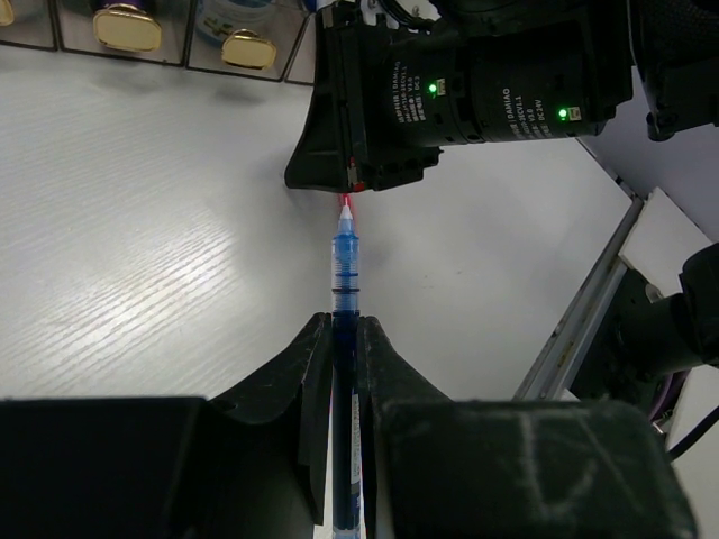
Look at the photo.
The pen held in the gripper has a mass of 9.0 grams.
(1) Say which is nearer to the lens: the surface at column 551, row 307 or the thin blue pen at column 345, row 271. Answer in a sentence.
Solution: The thin blue pen at column 345, row 271 is in front.
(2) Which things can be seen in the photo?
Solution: A blue pen, black robot grippers, a pale tabletop, and containers along the back edge are in view.
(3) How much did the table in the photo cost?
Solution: Can't tell from the photo
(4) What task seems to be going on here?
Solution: Two robot grippers handling a pen
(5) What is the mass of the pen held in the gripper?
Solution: 9.0 grams
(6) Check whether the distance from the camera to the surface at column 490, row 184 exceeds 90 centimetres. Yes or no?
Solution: no
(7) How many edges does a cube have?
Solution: 12 edges
